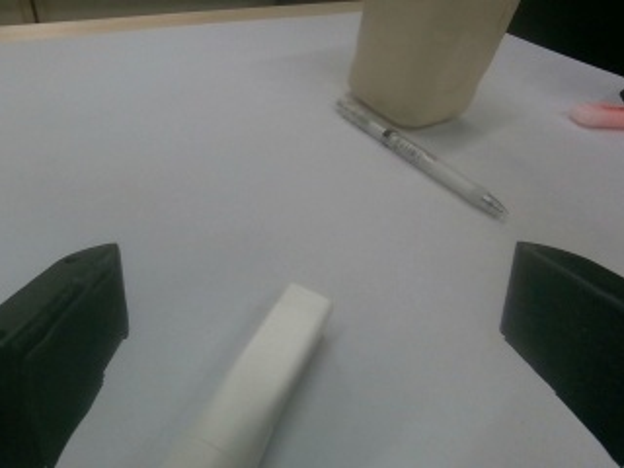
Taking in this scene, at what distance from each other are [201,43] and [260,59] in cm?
5.8

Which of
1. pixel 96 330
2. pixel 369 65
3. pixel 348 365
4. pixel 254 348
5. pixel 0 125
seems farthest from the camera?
pixel 369 65

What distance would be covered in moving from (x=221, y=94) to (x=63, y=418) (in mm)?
289

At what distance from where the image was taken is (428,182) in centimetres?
28.1

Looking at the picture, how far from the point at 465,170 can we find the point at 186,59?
242 mm

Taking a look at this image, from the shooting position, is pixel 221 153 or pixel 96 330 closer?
pixel 96 330

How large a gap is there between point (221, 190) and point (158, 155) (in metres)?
0.049

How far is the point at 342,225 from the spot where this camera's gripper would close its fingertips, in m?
0.121

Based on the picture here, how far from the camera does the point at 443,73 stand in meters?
0.294

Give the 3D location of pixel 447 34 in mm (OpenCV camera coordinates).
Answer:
(85, -126, 275)

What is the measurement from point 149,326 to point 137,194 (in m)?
0.086

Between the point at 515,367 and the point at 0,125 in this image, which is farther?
the point at 0,125

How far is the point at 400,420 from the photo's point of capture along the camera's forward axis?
158mm

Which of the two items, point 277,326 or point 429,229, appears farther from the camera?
point 429,229

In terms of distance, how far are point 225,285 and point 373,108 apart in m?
0.208

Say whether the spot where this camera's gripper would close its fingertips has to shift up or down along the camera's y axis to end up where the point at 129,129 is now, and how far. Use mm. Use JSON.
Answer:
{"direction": "up", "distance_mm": 75}

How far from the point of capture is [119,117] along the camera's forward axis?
0.269 m

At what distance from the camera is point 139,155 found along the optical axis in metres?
0.245

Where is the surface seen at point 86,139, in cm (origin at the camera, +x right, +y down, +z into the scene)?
(-13.7, -5.8, 24.6)

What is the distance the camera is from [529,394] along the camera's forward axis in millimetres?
178

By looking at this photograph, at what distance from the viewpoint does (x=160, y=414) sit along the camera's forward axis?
0.141m

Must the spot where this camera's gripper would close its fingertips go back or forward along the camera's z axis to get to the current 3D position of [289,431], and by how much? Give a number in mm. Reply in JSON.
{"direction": "forward", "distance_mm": 32}

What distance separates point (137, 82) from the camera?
0.307 meters

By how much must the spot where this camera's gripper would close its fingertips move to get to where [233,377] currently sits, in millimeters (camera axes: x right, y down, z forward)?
(-24, 38, 19)

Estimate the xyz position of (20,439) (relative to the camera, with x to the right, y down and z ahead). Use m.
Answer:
(-0.042, 0.030, 0.057)

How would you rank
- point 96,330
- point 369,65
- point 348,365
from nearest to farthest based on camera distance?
point 96,330, point 348,365, point 369,65

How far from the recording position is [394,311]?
196 millimetres
